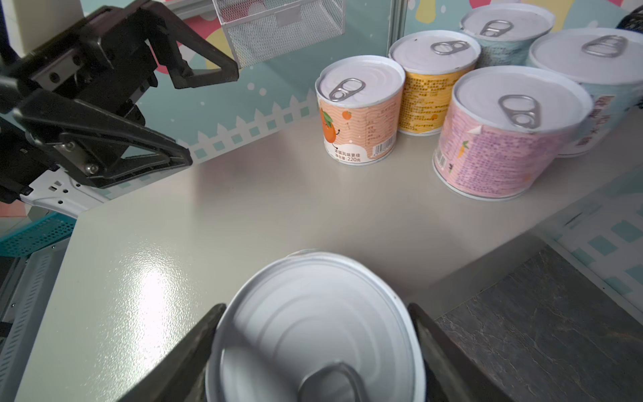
how far to the white-lidded can at (505, 27) from gripper tips in each direction
17.9 cm to the right / 12.1 cm up / 18.6 cm forward.
how far to the lid at (429, 52) from the fingertips
22.8 cm.
Is the orange can at (358, 85) positioned to the left or right of the gripper in this frame?
Right.
displacement to the pink can at (519, 109), fingertip origin, gripper axes
13.1 cm to the right / 6.7 cm up / 8.7 cm forward.
How far is the orange can at (358, 85) displaced vertically from the end effector's aim, in the end effector frame?
7.7 cm up.
Measured only along the gripper's pointing direction, how far away from the fingertips is the orange can at (358, 85)?
14.6 cm.
